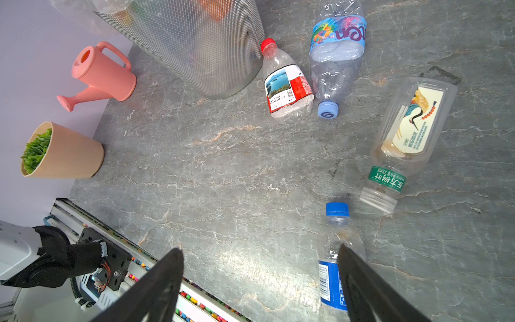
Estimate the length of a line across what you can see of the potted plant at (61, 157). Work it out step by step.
Physical span ≈ 12.4 cm
Edges: (61, 178), (63, 127)
Span in the image = sqrt((63 - 61)^2 + (178 - 127)^2) = 51 px
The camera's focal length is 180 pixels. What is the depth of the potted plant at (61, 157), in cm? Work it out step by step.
Depth = focal length * physical span / span in the image = 180 * 12.4 / 51 = 43.8 cm
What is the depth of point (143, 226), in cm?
41.5
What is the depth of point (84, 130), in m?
0.593
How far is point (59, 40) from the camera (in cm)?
52.3
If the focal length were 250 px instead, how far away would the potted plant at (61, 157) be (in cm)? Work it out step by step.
Depth = focal length * physical span / span in the image = 250 * 12.4 / 51 = 60.8 cm
